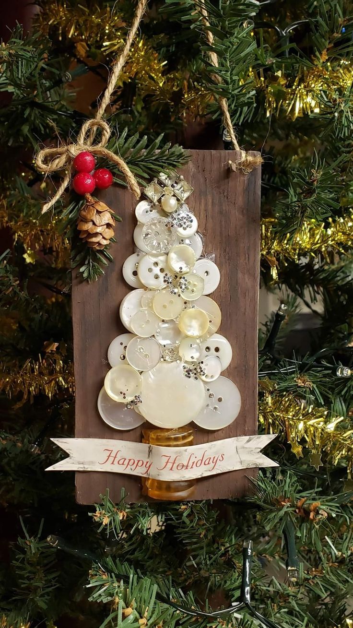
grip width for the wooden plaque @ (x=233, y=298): 7.0 cm
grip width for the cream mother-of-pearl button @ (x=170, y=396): 2.5 cm
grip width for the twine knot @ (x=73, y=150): 3.2 cm
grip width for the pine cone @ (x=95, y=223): 1.3 cm
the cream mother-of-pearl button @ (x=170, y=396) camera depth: 26.7 cm
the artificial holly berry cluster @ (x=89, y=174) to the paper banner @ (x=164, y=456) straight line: 10.4 cm
